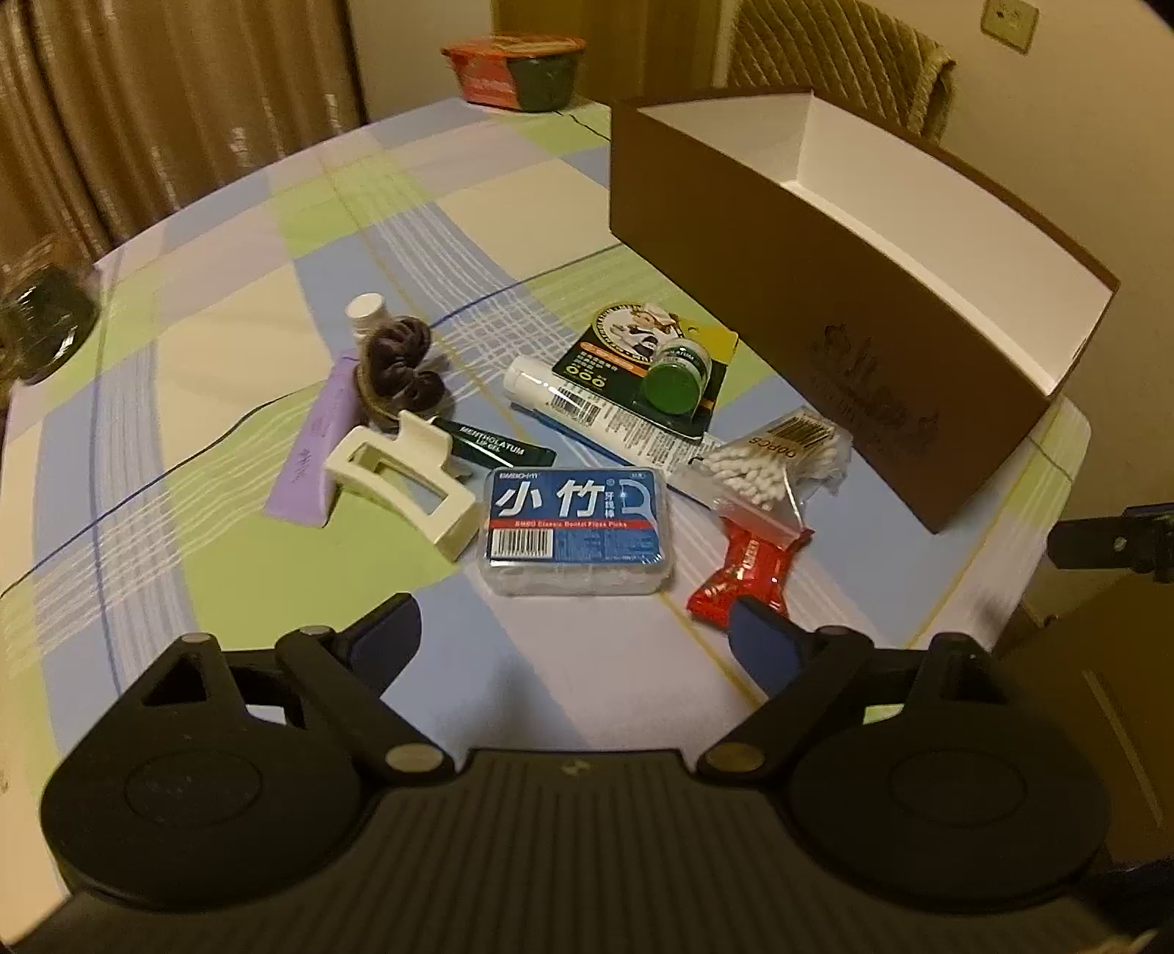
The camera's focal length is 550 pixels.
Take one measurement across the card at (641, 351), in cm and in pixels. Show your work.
Real size: about 9.0 cm
Edge pixels: (589, 325), (719, 390)
Size in the image = sqrt((719 - 589)^2 + (390 - 325)^2) = 145 px
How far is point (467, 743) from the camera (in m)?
0.21
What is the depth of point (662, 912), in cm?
3.7
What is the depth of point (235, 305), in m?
0.39
